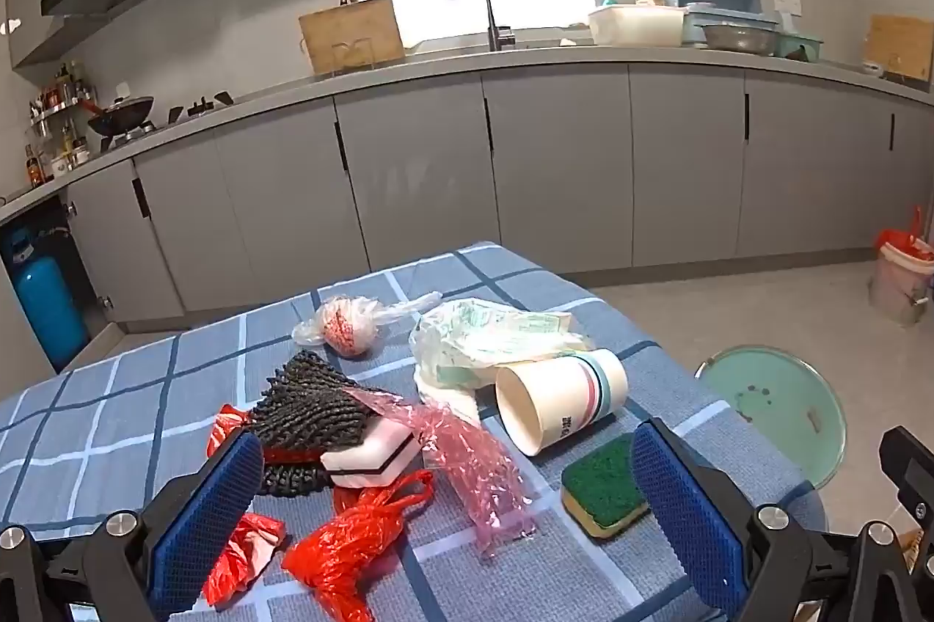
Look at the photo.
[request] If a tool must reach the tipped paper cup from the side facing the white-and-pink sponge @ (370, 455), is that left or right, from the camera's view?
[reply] left
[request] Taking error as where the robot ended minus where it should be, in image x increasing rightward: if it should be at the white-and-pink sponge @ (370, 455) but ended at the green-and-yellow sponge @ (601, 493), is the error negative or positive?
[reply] positive
